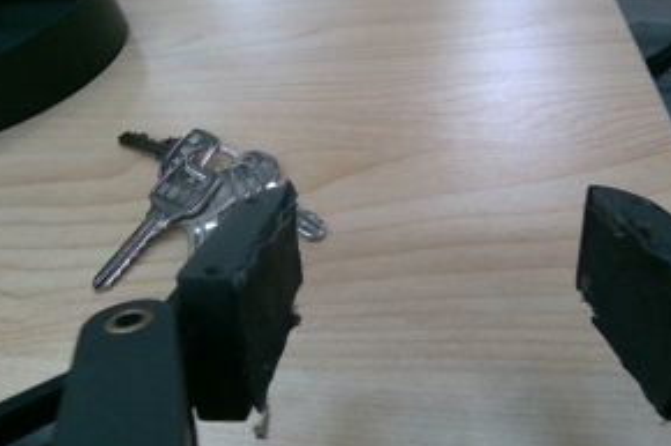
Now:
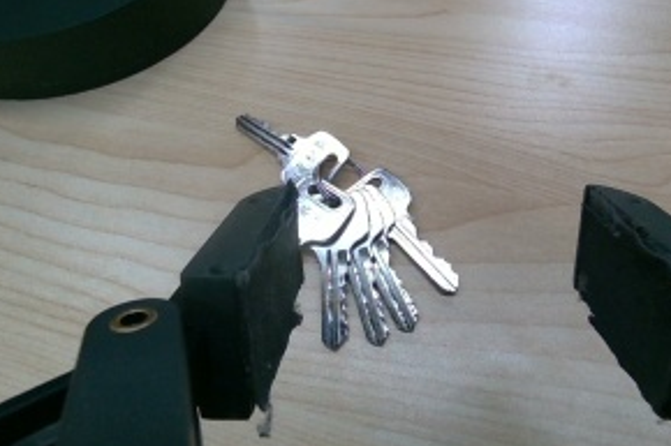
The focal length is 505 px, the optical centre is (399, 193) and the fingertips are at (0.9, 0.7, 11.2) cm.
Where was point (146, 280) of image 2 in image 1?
[17, 282]
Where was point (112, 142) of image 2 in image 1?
out of view
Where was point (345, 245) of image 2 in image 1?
[212, 215]
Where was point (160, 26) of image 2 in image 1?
[47, 72]
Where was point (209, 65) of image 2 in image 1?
[97, 103]
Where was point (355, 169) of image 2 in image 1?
[228, 155]
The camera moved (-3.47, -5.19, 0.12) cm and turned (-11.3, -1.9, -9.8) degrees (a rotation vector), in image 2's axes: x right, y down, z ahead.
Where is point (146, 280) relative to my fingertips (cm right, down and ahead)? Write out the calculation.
In image 1: (17, 282)
Lens distortion: small
Without the rotation = (17, 282) rotated by (11.3, 1.9, 9.8) degrees = (43, 118)
Shift in y = 118 - 280 = -162 px
Pixels from centre = 118 - 193 = -75 px
Depth = (focal length * move down - pixels from centre * move ahead) / shift = (505 * (-5.19) - (-75) * 0.12) / (-162) = (-2620.95 - (-9)) / (-162) = -2611.95 / (-162) = 16.1 cm
Right of the camera = (x - centre x) * depth / focal length = (146 - 399) * 16.1 / 505 = -8.1 cm
Down from the camera = (y - centre y) * depth / focal length = (280 - 193) * 16.1 / 505 = 2.8 cm
From the fingertips = (right, down, depth) - fingertips = (-8.1, 2.8, 16.1) - (0.9, 0.7, 11.2) = (-9.0, 2.1, 4.9) cm
Between the fingers? no
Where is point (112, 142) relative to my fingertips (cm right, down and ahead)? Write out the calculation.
In image 1: out of view, so can't triangulate
Estimated depth: about 19.2 cm
Right of the camera = (x - centre x) * depth / focal length = (112 - 399) * 19.2 / 505 = -10.9 cm
Down from the camera = (y - centre y) * depth / focal length = (142 - 193) * 19.2 / 505 = -1.9 cm
From the fingertips = (right, down, depth) - fingertips = (-10.9, -1.9, 19.2) - (0.9, 0.7, 11.2) = (-11.8, -2.6, 8.0) cm
Between the fingers? no
